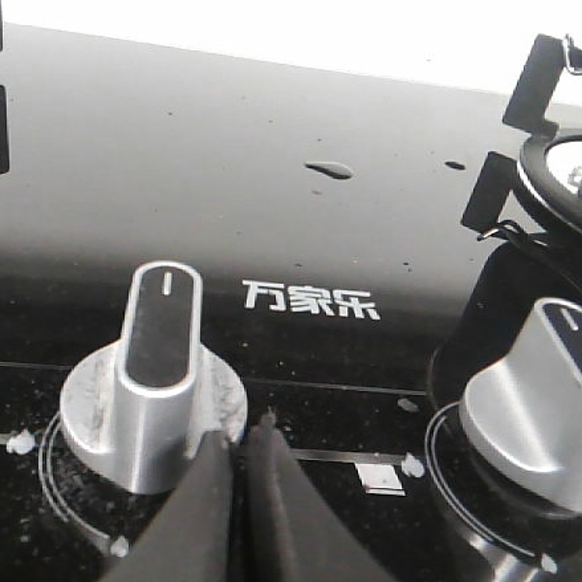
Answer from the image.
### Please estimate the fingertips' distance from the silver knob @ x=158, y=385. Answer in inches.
1.0

